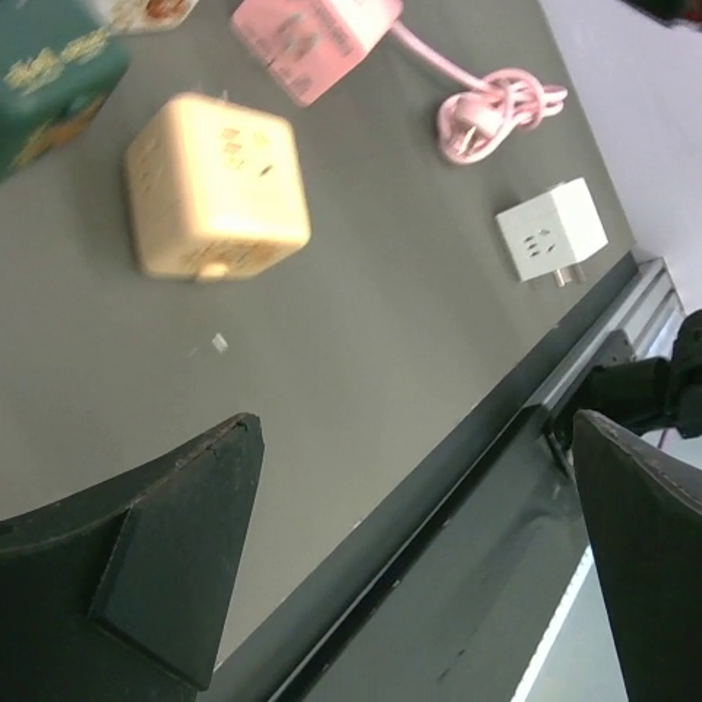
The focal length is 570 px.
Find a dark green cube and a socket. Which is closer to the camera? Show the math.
Dark green cube: pixel (28, 69), depth ~ 17.8 cm
Socket: pixel (555, 230), depth ~ 44.2 cm
Depths: 17.8 < 44.2
Answer: dark green cube
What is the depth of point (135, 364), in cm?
23.8
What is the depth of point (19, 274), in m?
0.214
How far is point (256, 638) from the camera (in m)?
0.254
